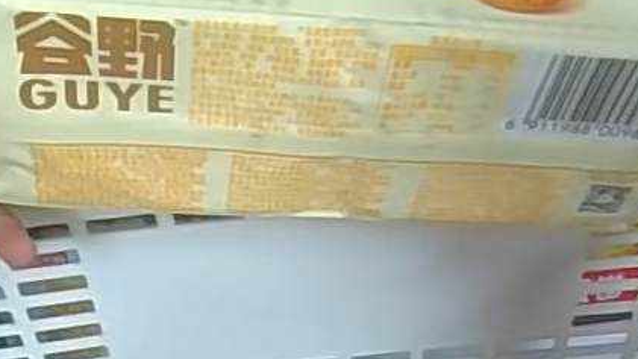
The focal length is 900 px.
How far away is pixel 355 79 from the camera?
23.6 centimetres

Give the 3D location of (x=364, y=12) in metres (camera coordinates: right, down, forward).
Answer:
(0.011, -0.042, 0.227)

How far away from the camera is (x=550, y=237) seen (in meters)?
0.383

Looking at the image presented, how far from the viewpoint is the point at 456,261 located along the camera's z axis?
1.276 feet

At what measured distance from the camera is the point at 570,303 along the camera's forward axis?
413 millimetres

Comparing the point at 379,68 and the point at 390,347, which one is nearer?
the point at 379,68

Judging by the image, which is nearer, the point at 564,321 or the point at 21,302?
the point at 21,302

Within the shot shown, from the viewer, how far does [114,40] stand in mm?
223

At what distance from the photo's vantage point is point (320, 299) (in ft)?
1.320

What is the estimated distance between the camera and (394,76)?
23.6cm

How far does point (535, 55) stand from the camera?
23.5 cm

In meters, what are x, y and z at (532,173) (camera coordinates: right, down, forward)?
(0.063, -0.002, 0.271)

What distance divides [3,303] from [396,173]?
0.194 metres

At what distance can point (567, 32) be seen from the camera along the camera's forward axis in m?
0.233

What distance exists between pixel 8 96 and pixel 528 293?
257mm

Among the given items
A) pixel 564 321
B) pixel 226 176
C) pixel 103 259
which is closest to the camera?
pixel 226 176

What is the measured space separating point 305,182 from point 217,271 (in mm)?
132

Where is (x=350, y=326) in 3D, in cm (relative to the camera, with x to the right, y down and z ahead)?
(1.4, 6.7, 41.4)

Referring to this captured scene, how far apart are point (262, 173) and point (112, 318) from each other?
0.529ft

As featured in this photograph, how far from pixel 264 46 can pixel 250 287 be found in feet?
0.612

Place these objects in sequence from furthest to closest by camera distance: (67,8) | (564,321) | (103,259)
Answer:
(564,321), (103,259), (67,8)

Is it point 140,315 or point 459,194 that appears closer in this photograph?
point 459,194

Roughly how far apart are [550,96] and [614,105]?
0.063ft
